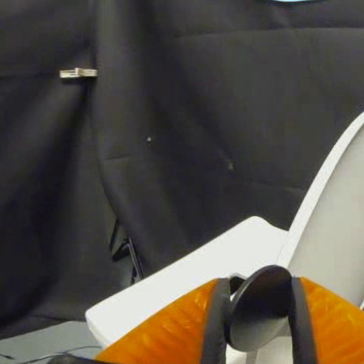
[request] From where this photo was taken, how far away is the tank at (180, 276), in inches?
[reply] 18.4 inches
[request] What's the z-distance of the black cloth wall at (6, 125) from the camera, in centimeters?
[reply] 95.9 centimeters
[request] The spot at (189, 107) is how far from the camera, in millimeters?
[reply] 980 millimeters
